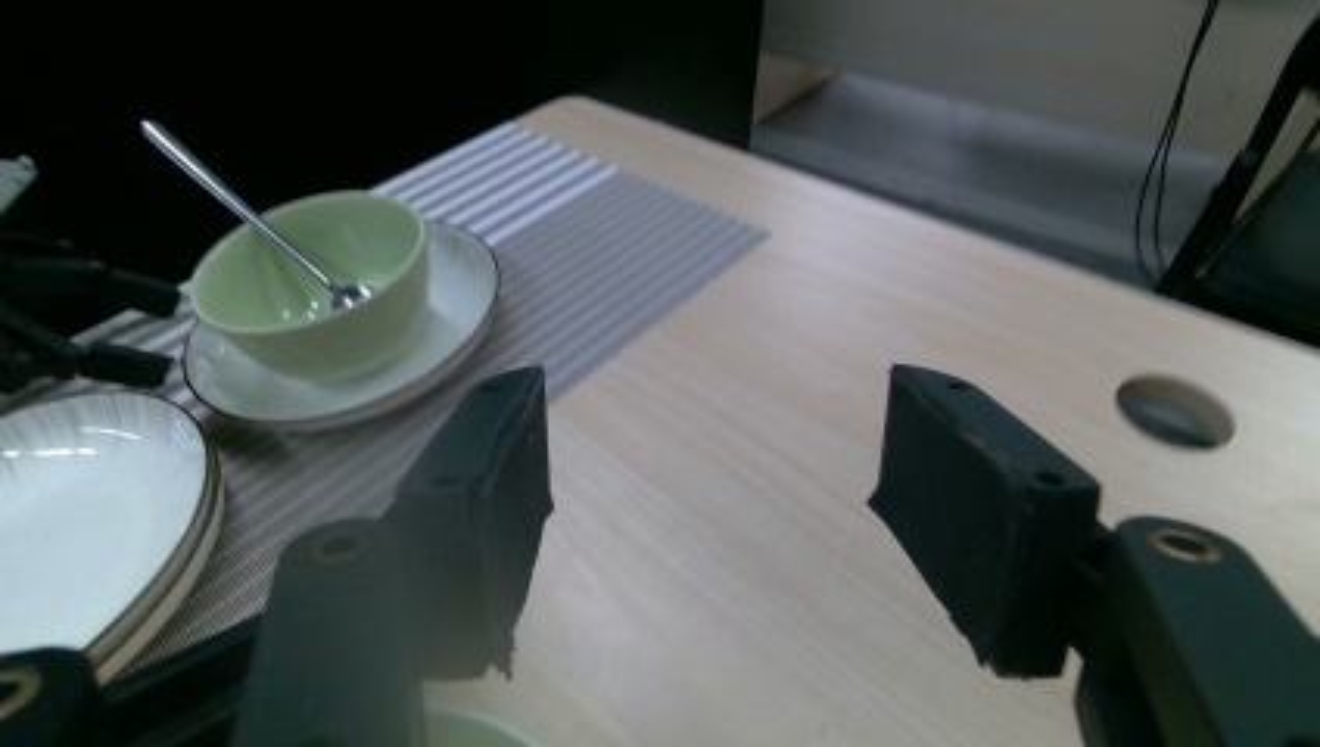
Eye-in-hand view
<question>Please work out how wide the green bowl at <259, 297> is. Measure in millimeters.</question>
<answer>About 121mm.</answer>
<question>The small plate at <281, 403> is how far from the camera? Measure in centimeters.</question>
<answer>About 36.9cm.</answer>
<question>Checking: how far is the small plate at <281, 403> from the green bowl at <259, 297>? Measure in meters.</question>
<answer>About 0.068m.</answer>
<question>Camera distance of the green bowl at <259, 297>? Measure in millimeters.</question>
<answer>About 389mm.</answer>
